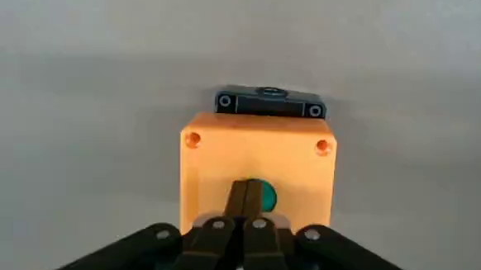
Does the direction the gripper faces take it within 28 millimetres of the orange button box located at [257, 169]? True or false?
True
